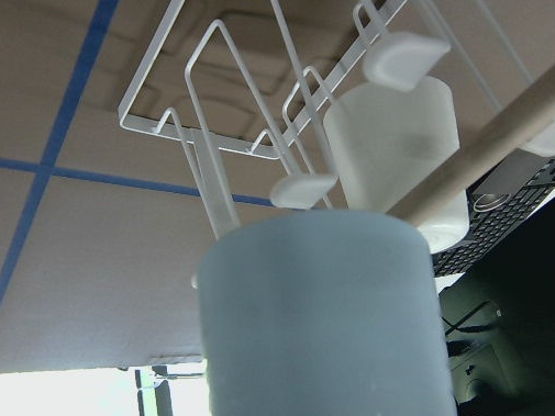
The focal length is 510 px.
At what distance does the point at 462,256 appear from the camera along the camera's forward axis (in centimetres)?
93.4

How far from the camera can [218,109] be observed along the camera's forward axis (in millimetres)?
368

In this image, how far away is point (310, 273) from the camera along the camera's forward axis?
122mm

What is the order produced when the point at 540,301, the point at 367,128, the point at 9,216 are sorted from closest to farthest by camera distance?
the point at 367,128
the point at 9,216
the point at 540,301

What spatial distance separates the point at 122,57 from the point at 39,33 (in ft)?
0.16

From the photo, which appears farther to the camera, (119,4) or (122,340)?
(122,340)

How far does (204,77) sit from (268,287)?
0.807 feet

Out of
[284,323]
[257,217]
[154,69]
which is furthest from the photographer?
[257,217]

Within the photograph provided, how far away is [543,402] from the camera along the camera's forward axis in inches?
22.71

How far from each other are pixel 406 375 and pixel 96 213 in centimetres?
36.5

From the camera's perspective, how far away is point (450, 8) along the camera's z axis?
346 millimetres

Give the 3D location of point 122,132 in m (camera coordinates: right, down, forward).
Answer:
(-0.111, -0.054, 0.366)

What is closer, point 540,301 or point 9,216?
point 9,216

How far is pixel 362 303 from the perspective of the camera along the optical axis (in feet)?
0.40

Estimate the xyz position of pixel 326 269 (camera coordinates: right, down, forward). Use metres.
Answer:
(0.012, 0.015, 0.123)

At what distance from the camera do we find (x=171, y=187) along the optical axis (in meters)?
0.43

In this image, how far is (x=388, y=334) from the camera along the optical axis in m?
0.12

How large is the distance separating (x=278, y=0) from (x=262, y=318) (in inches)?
9.39

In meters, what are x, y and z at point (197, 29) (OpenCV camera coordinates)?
(-0.049, -0.110, 0.309)

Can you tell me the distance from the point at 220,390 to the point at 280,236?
1.68 inches

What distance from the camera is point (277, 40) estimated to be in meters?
0.33

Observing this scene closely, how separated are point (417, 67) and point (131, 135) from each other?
26.1cm

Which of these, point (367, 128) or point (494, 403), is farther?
point (494, 403)
